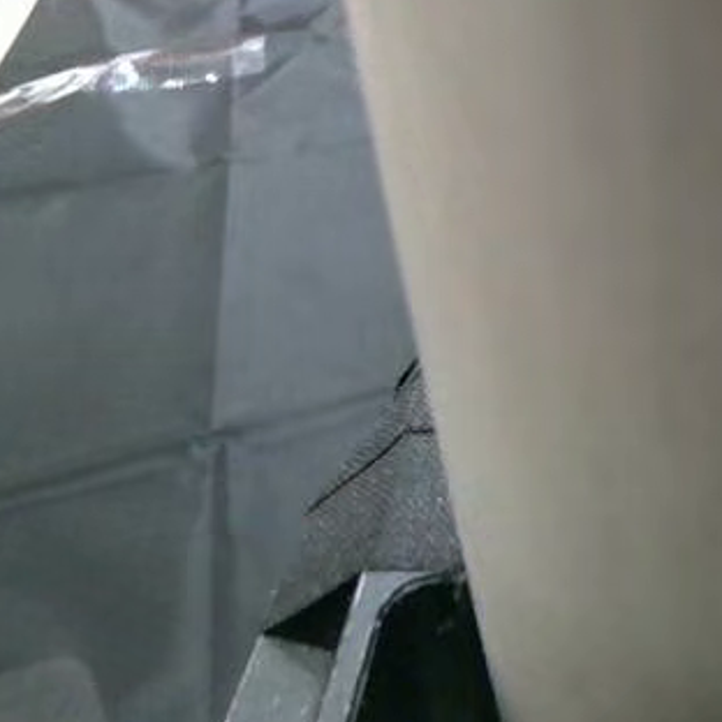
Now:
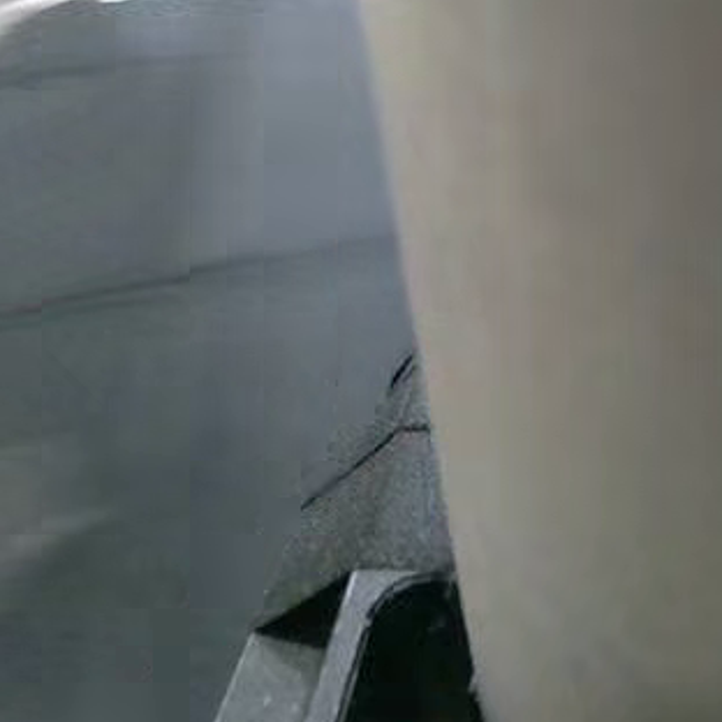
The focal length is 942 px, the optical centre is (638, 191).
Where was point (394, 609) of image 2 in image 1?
on the gripper
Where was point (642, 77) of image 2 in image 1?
out of view
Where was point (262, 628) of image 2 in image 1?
on the gripper
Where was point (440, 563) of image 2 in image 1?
moved
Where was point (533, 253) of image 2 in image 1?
out of view
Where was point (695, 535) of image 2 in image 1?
out of view
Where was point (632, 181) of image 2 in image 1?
out of view
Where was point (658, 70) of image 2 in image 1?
out of view
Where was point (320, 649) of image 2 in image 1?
on the gripper
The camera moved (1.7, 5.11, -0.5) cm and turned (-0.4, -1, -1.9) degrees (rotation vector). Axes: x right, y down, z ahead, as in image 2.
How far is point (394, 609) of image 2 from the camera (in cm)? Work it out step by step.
Match in image 1: it moves with the camera, so can't triangulate
Depth by eye ~ 6.2 cm
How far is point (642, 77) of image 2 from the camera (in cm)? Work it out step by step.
Match in image 1: out of view, so can't triangulate
Depth by eye ~ 4.5 cm
